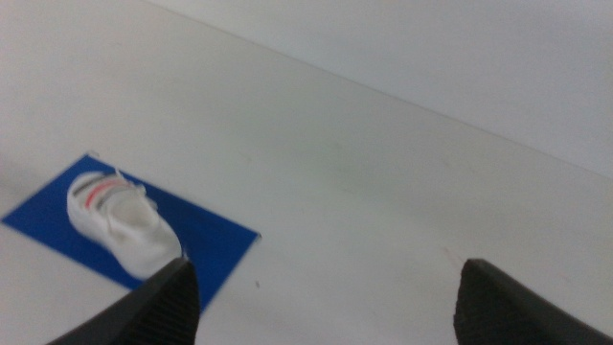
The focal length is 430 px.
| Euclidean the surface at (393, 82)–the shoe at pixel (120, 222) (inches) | 16 |
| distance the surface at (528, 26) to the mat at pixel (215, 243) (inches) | 16 |
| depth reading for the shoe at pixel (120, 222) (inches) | 13 |
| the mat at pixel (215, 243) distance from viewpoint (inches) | 16 |
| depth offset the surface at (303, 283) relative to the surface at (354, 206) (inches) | -3 |
